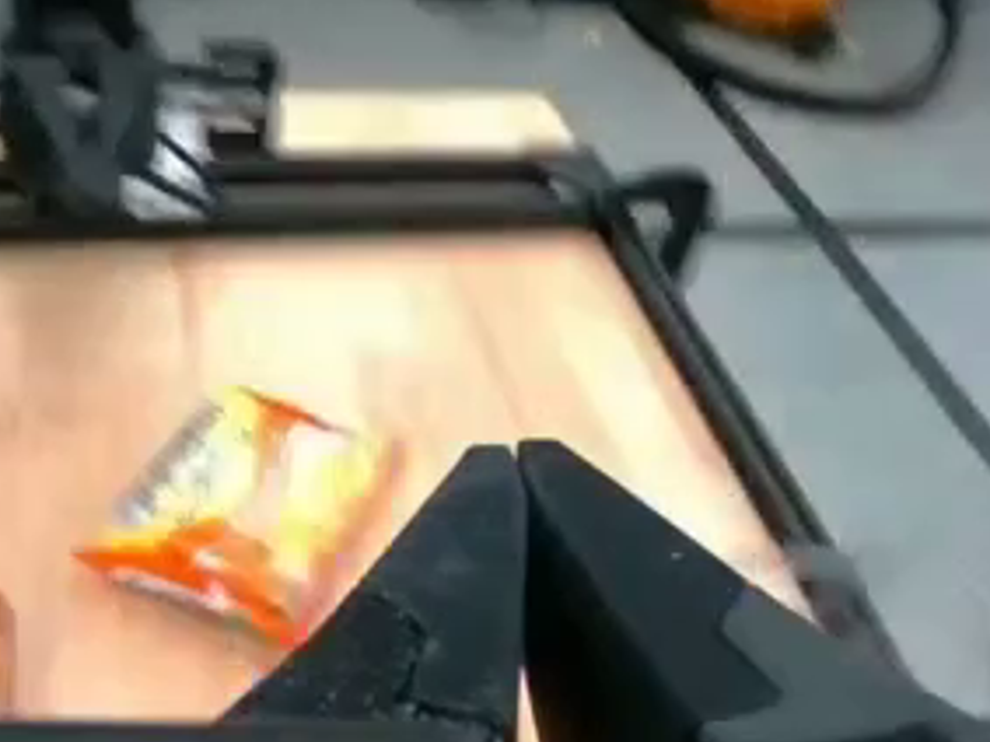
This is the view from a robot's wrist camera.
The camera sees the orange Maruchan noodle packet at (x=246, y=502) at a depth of 53.2 centimetres.
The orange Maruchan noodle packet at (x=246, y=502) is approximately 9.8 centimetres in width.
